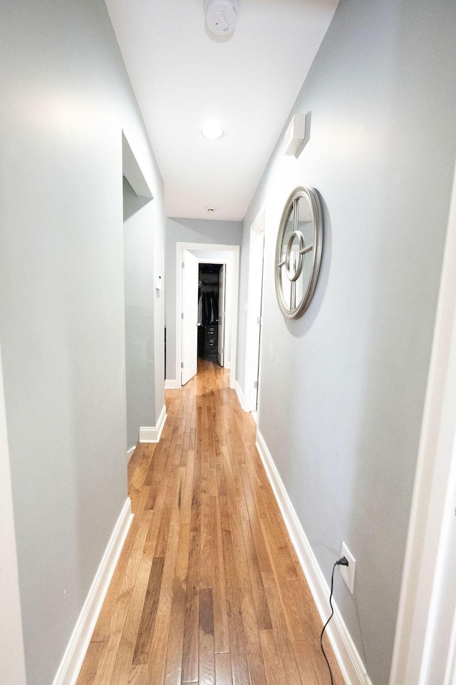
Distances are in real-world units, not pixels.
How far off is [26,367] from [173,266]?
11.1 ft

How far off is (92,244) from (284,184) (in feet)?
4.47

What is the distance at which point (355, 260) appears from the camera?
94cm

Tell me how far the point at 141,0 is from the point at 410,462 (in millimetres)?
1924

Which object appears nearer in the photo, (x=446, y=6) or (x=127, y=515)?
(x=446, y=6)

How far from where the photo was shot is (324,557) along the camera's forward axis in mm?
1116

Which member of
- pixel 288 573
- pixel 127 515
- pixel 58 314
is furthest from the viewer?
pixel 127 515

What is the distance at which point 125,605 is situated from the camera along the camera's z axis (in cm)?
113

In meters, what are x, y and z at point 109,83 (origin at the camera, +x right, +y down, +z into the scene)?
(-0.53, -1.15, 1.19)

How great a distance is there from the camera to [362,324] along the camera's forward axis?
2.91ft

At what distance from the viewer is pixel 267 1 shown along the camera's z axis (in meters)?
1.09

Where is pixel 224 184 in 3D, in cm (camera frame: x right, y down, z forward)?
(-3, -164, 279)

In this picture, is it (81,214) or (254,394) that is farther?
(254,394)

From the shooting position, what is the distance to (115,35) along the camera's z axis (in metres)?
1.25

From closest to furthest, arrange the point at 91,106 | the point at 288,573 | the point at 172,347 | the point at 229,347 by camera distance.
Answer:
the point at 91,106, the point at 288,573, the point at 172,347, the point at 229,347

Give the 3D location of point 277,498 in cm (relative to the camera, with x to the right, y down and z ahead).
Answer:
(33, 103, 177)

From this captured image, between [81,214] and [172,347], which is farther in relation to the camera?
[172,347]

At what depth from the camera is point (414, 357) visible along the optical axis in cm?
66

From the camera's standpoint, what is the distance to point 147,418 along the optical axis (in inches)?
96.2

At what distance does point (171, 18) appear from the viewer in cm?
117

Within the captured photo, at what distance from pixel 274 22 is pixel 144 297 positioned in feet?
5.79

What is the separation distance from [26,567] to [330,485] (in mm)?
1001

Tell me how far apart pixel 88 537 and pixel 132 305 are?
1686 mm
